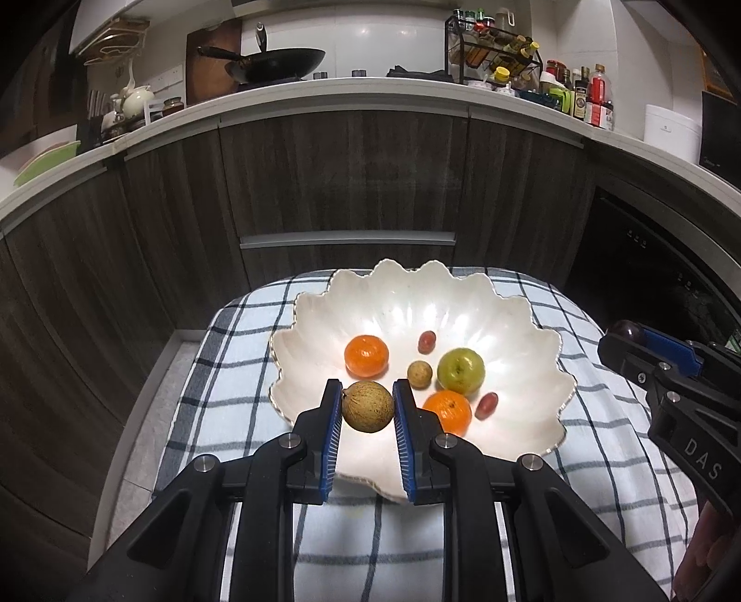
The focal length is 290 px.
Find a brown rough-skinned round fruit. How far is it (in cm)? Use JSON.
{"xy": [368, 406], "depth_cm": 10.3}
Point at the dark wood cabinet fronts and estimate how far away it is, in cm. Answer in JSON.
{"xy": [347, 176], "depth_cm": 60.9}
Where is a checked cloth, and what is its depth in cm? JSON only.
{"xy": [222, 371], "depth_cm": 29.6}
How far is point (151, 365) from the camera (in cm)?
77.1
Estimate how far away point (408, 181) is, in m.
0.618
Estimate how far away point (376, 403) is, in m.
0.105
